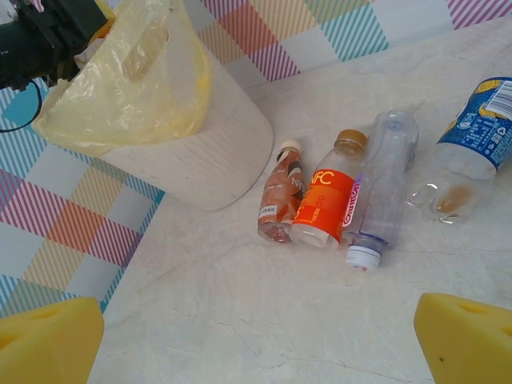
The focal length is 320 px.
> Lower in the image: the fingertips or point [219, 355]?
Point [219, 355] is lower in the image.
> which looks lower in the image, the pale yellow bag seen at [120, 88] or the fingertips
The fingertips are lower in the image.
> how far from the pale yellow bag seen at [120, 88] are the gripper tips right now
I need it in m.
That's about 0.344 m.
